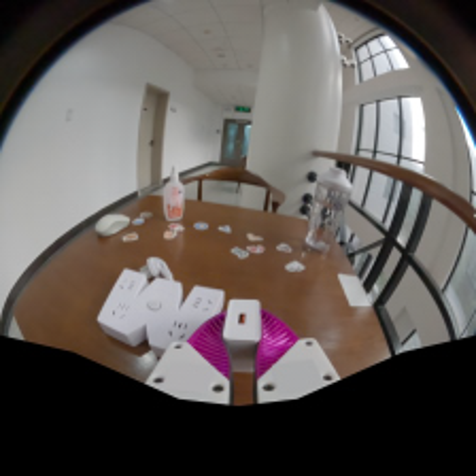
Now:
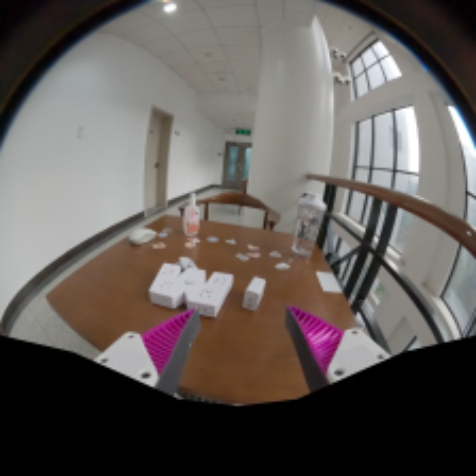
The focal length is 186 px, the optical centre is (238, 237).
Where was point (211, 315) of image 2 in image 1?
hidden
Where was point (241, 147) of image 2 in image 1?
[240, 124]
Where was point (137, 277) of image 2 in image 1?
[94, 287]
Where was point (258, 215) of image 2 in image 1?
[258, 194]
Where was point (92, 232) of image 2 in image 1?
[83, 216]
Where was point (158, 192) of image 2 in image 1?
[153, 170]
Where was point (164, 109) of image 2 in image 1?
[159, 86]
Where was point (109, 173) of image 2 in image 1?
[100, 153]
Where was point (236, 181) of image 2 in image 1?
[235, 158]
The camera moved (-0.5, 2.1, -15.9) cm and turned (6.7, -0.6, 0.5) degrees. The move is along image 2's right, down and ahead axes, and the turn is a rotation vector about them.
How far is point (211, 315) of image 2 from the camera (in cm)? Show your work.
Match in image 1: hidden, so can't triangulate
Estimated depth ≈ 31.0 cm
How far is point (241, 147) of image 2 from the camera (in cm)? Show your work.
Match in image 1: (240, 124)
Lens distortion: too large to triangulate
Estimated depth ≈ 747.1 cm
